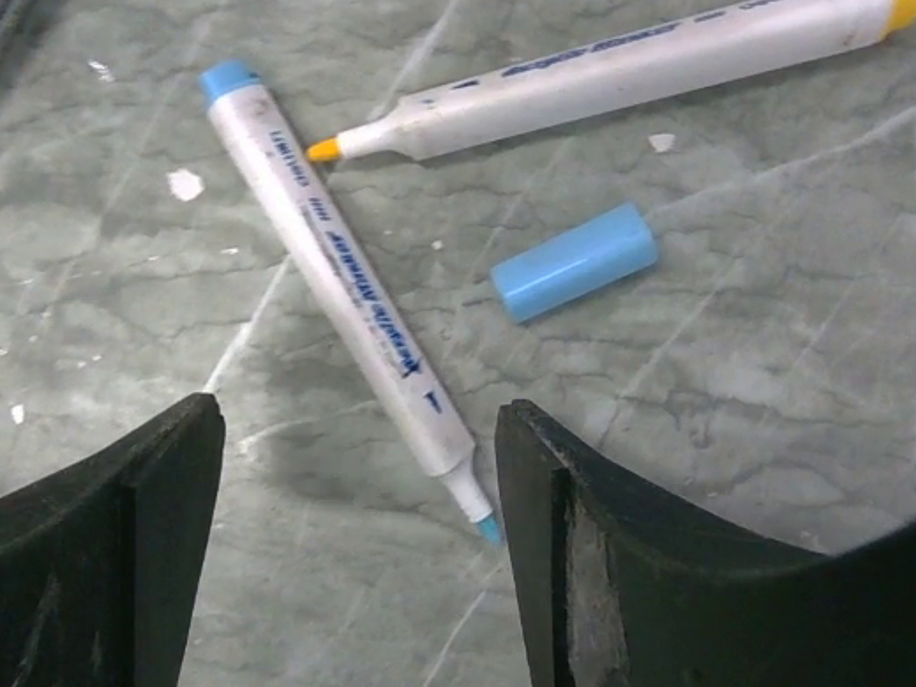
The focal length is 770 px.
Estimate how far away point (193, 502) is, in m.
0.129
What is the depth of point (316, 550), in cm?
17.3
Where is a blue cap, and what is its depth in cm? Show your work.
Location: (604, 251)
Endpoints: (503, 299), (648, 229)
Size in the image = sqrt((648 - 503)^2 + (299 - 229)^2) = 161 px
Real size: about 3.0 cm
Distance from the camera = focal length * real size / size in the image = 770 * 3.0 / 161 = 14.3 cm
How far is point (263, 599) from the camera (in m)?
0.177
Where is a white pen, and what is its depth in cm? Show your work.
Location: (244, 115)
Endpoints: (215, 66), (498, 543)
Size in the image = sqrt((498 - 215)^2 + (543 - 66)^2) = 555 px
Real size: about 11.2 cm
Distance from the camera = focal length * real size / size in the image = 770 * 11.2 / 555 = 15.5 cm
